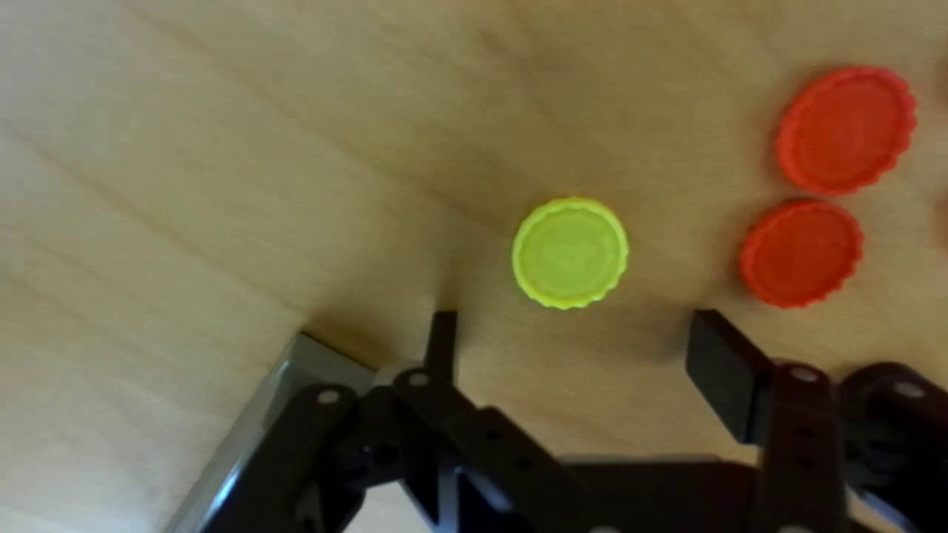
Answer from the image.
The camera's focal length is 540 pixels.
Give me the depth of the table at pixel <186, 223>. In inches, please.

I'd say 6.0 in.

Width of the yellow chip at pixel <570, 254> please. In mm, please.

32 mm wide.

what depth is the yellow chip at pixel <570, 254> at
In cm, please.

About 14.9 cm.

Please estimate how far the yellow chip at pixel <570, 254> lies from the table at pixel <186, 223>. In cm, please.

approx 10.7 cm

